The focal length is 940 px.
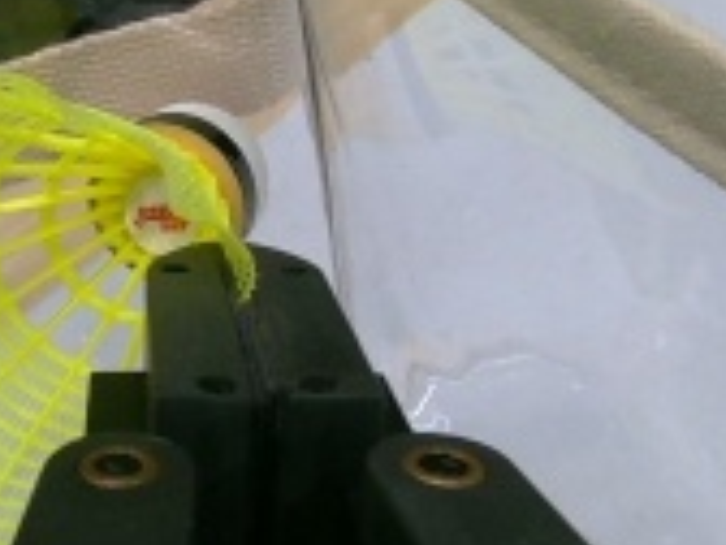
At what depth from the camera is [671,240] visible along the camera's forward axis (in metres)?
0.340

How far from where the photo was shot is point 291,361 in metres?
0.091

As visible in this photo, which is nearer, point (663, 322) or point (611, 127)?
point (663, 322)

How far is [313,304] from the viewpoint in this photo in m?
0.110

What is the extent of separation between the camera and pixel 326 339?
0.098 metres

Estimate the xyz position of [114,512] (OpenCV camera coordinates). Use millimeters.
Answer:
(-18, 18, 67)

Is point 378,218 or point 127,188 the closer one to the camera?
point 127,188

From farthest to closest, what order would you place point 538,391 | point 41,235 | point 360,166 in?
point 360,166 → point 538,391 → point 41,235

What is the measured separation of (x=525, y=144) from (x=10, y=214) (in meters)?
0.242

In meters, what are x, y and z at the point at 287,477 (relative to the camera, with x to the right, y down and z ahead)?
(-0.007, 0.019, 0.084)

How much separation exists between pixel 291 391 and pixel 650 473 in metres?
0.225

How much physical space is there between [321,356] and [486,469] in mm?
22

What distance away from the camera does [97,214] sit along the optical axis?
161 millimetres

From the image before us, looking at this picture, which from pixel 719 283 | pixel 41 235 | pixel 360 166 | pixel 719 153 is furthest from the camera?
pixel 360 166

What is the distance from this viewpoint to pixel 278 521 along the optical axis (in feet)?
0.278

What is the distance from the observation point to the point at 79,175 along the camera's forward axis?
15.8 centimetres

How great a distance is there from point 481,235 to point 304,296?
23.1 cm

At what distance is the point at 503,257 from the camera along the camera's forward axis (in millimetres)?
333

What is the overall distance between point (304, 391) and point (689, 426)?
237 mm

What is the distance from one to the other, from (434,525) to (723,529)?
0.767 feet

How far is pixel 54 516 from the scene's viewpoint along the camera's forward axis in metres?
0.066

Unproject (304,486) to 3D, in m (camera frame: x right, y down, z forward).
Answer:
(-0.005, 0.019, 0.085)
